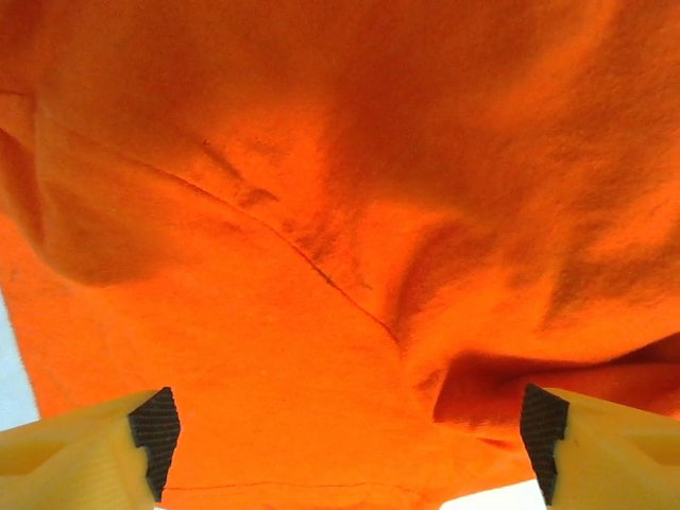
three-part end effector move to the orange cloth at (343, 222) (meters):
left 0.00, then up 0.03, then forward 0.05
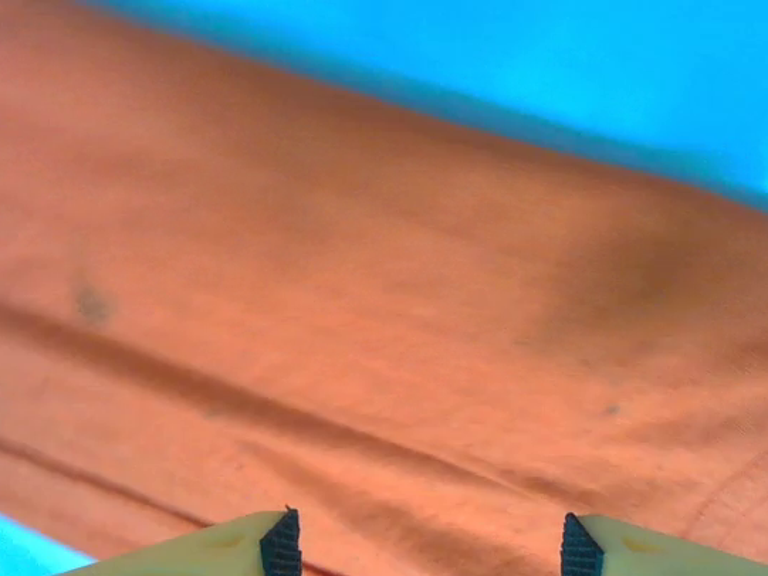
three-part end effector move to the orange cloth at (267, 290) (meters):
left 0.04, then up 0.02, then forward 0.06
